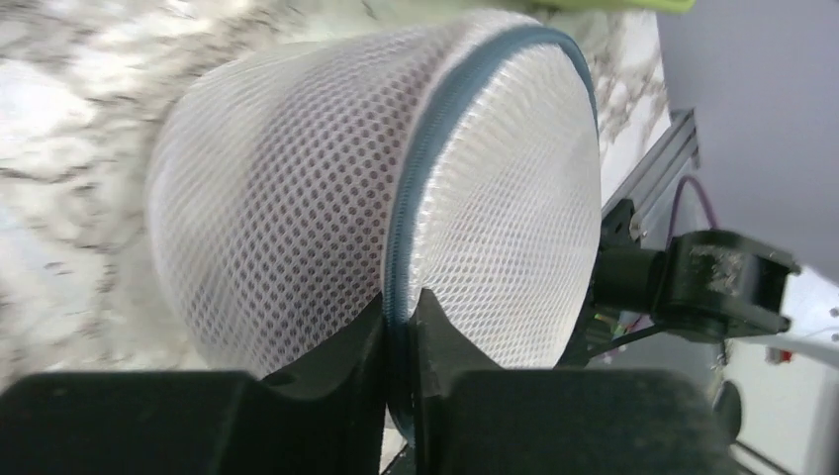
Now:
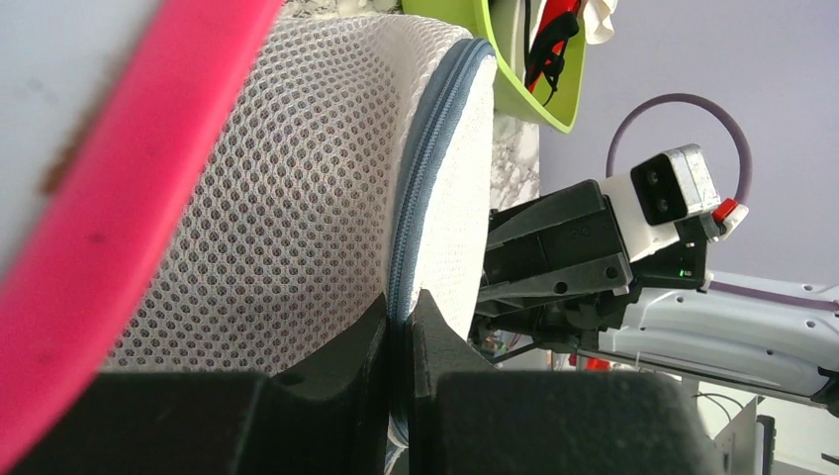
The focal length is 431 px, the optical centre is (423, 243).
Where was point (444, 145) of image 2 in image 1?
moved
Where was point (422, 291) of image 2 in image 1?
moved
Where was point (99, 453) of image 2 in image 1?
on the gripper
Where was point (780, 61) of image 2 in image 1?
out of view
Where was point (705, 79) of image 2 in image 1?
out of view
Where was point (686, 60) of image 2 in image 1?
out of view
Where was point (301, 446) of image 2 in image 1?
on the gripper
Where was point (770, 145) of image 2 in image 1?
out of view
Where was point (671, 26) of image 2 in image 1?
out of view
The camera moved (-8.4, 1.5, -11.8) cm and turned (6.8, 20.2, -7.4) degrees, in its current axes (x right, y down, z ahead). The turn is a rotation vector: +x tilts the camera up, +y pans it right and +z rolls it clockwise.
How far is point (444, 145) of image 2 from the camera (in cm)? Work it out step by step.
In image 1: it moved, so can't triangulate
Estimated depth ≈ 11.6 cm
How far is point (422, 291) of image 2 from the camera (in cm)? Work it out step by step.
In image 1: it moved, so can't triangulate
Estimated depth ≈ 13.1 cm
